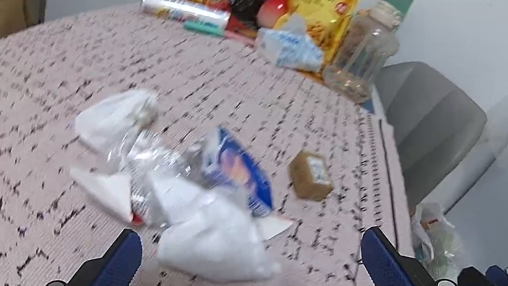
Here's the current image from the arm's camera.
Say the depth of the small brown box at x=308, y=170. 27.2 centimeters
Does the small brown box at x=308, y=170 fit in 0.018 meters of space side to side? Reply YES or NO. NO
